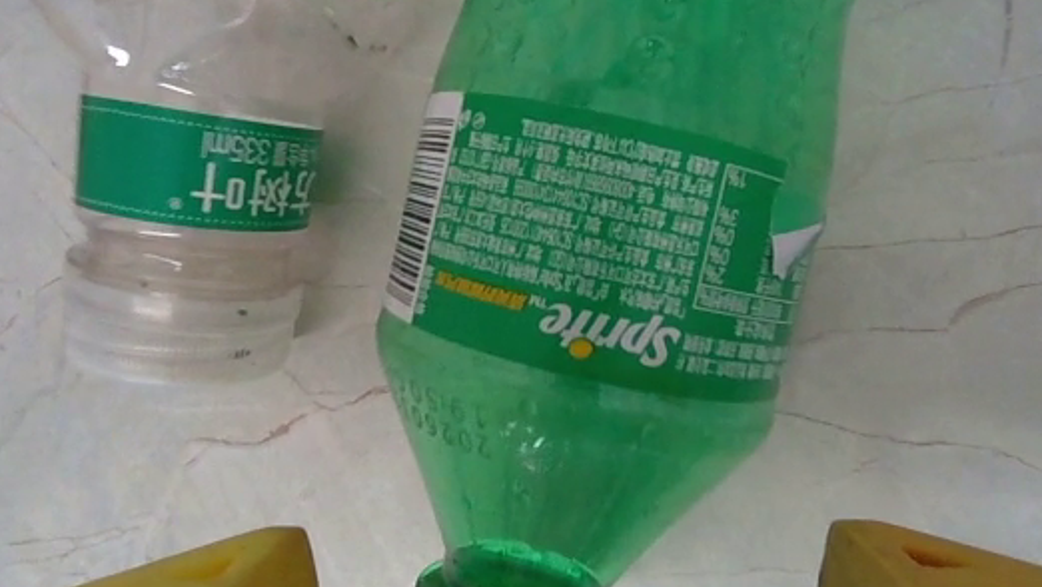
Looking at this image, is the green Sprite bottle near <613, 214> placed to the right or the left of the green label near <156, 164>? Right.
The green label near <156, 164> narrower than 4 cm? Yep.
